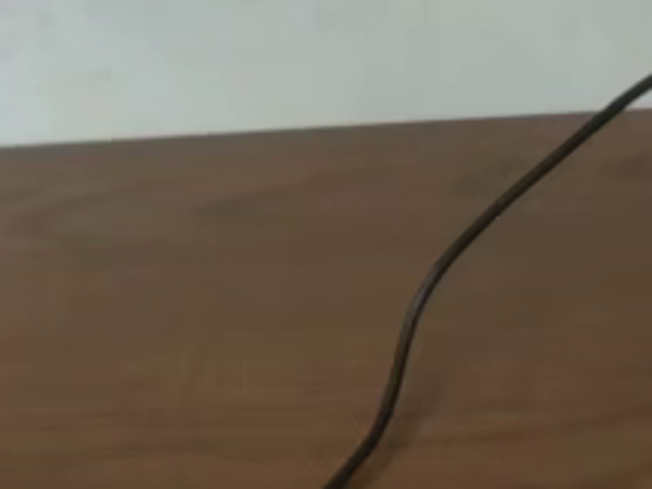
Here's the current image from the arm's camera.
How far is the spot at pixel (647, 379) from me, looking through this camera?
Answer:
Around 0.369 m
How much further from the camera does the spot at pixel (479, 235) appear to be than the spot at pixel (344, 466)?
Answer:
Around 0.125 m
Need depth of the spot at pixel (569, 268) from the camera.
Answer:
Around 0.448 m
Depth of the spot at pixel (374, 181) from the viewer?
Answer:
Around 0.554 m
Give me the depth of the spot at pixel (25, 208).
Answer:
Around 0.581 m
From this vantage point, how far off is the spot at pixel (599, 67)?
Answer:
Around 0.587 m
